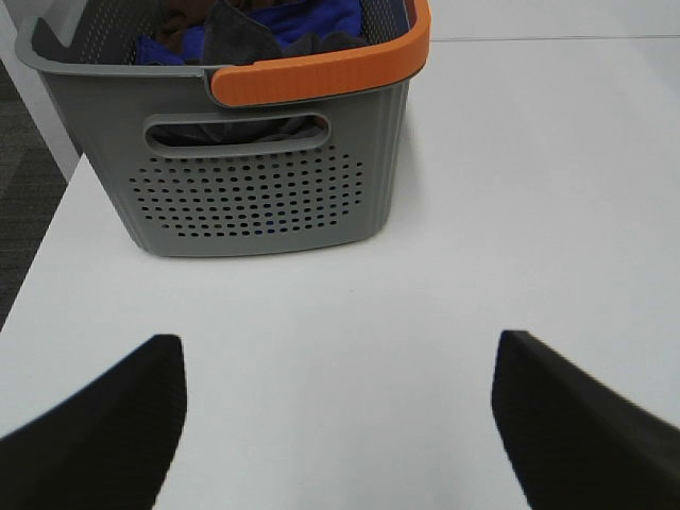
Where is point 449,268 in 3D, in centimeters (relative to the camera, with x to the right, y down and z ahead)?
(9.6, 3.1, 44.8)

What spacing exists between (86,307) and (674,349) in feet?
1.496

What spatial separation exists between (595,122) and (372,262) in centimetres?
31.7

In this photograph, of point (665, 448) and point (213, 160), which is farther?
point (213, 160)

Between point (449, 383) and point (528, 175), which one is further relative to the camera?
point (528, 175)

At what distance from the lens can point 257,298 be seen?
1.413 ft

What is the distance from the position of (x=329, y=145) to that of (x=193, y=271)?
0.174 meters

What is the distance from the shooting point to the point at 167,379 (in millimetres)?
107

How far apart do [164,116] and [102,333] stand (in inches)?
7.41

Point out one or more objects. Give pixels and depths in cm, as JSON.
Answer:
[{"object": "grey perforated basket", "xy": [266, 202], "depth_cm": 39.9}, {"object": "towel", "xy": [243, 33], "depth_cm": 44.3}, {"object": "bright blue cloth", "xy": [313, 18], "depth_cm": 57.6}]

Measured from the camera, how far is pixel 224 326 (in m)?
0.413

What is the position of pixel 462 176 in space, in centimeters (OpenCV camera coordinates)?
(12.5, -5.5, 52.4)

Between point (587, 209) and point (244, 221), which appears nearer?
point (244, 221)

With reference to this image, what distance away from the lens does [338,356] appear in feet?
1.294

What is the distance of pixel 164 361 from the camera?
0.104m

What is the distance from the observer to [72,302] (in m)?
0.430

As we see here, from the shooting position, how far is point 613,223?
0.480 meters

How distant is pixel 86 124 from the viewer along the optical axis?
0.340 meters
